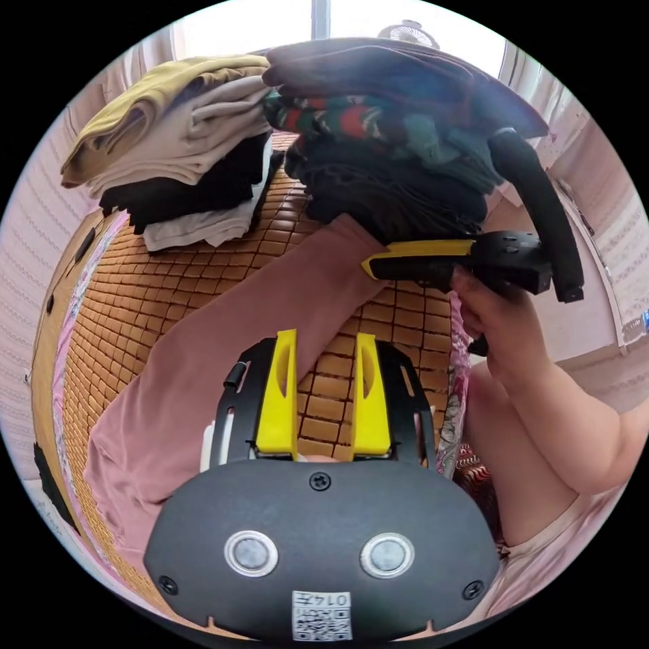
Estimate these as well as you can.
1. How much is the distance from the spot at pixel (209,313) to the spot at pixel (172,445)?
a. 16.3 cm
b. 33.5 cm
a. 16.3 cm
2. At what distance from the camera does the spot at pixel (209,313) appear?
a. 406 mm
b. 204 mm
b. 204 mm
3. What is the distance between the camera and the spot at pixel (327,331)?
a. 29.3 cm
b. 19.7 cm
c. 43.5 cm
b. 19.7 cm
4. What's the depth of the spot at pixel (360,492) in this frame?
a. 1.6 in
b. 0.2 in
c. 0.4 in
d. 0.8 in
a. 1.6 in
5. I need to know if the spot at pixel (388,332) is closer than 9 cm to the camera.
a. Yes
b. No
b. No
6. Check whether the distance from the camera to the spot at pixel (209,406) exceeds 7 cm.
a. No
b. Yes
b. Yes
